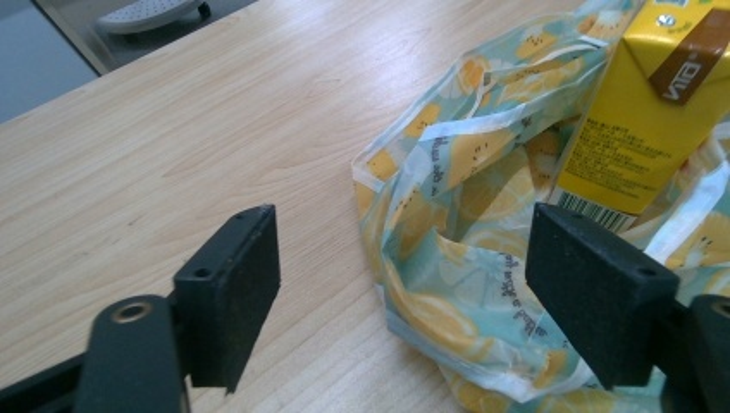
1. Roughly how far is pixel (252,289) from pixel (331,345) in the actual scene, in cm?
11.8
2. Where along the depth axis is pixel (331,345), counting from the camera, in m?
0.188
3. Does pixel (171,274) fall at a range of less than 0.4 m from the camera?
yes
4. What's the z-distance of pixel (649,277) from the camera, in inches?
2.6
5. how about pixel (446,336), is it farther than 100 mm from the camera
yes
